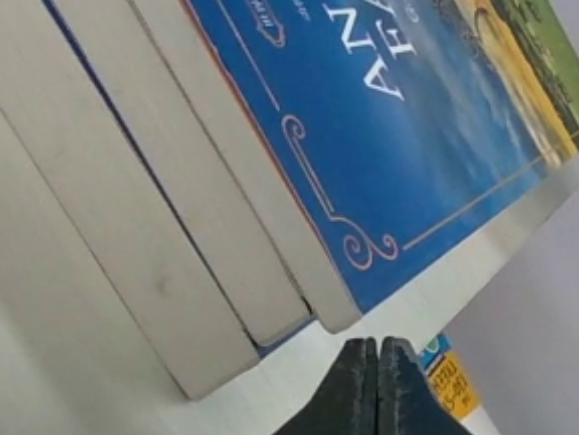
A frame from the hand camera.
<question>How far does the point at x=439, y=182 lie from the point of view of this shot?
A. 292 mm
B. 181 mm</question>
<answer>B. 181 mm</answer>
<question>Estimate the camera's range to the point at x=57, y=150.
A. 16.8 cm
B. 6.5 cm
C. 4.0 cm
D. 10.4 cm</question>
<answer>A. 16.8 cm</answer>
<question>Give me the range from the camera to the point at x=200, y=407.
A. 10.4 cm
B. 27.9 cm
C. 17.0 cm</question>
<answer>C. 17.0 cm</answer>
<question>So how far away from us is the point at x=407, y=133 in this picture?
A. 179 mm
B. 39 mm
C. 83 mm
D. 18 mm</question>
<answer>A. 179 mm</answer>
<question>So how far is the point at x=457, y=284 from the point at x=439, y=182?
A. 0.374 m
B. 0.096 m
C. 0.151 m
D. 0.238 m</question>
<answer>B. 0.096 m</answer>
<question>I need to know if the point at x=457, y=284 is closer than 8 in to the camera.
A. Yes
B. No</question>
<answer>B. No</answer>
